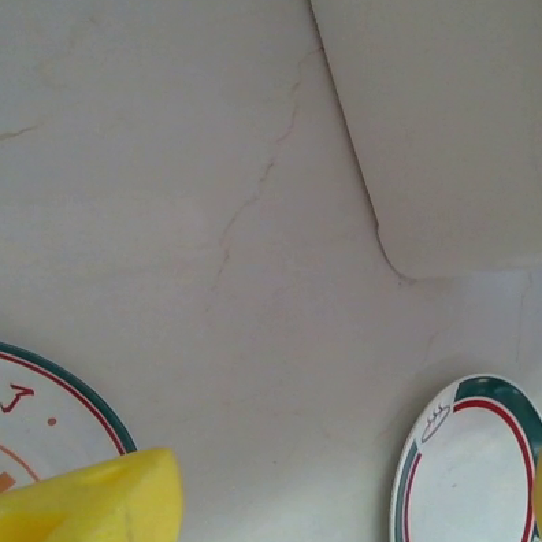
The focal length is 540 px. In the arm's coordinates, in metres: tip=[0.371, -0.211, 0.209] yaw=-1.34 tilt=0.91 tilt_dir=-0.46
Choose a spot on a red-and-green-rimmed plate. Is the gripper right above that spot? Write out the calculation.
Red-and-green-rimmed plate: at (2, 419)
Where the gripper would land: (96, 425)
Gap right in the image: about -0.034 m
Gap up in the image: about 0.004 m
Image right, in the arm's axes = (cos(yaw), sin(yaw)) = (cos(-1.34), sin(-1.34)) = (0.229, -0.973)
Image up, in the arm's axes = (-sin(yaw), cos(yaw)) = (0.973, 0.229)
Move = gap right * image right + gap up * image up = -0.034 * (0.229, -0.973) + 0.004 * (0.973, 0.229) = (-0.004, 0.034) m
Goal = tip + move = (0.371, -0.211) + (-0.004, 0.034) = (0.367, -0.177) m
Distance to move = sqrt((-0.004)^2 + 0.034^2) = 0.034 m
Lined up (within 0.02 m)? 0.034 >= 0.02, so no
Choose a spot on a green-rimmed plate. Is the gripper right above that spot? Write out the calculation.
Green-rimmed plate: at (464, 535)
Where the gripper would land: (96, 425)
Gap right in the image: about 0.252 m
Gap up in the image: about -0.087 m
Image right, in the arm's axes = (cos(yaw), sin(yaw)) = (cos(-1.34), sin(-1.34)) = (0.229, -0.973)
Image up, in the arm's axes = (-sin(yaw), cos(yaw)) = (0.973, 0.229)
Move = gap right * image right + gap up * image up = 0.252 * (0.229, -0.973) + (-0.087) * (0.973, 0.229) = (-0.027, -0.265) m
Goal = tip + move = (0.371, -0.211) + (-0.027, -0.265) = (0.344, -0.476) m
Distance to move = sqrt((-0.027)^2 + (-0.265)^2) = 0.266 m
Lined up (within 0.02 m)? 0.266 >= 0.02, so no
